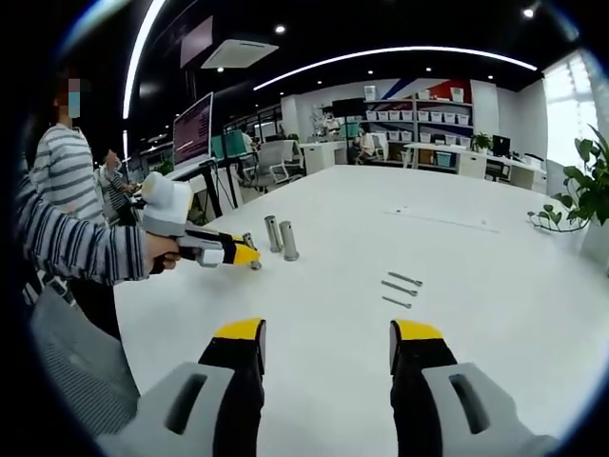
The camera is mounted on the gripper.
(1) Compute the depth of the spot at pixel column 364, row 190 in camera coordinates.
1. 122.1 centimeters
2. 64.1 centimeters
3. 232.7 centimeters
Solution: 2. 64.1 centimeters
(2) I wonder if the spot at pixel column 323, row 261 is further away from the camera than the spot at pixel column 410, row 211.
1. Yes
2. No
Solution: 2. No
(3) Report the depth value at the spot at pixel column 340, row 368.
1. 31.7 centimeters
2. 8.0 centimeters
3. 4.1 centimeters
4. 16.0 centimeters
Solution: 4. 16.0 centimeters
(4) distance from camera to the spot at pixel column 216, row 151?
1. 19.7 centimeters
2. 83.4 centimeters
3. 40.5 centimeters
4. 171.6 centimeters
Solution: 4. 171.6 centimeters
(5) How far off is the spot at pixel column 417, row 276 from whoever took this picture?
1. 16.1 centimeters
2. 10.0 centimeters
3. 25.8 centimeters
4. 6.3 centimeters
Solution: 3. 25.8 centimeters
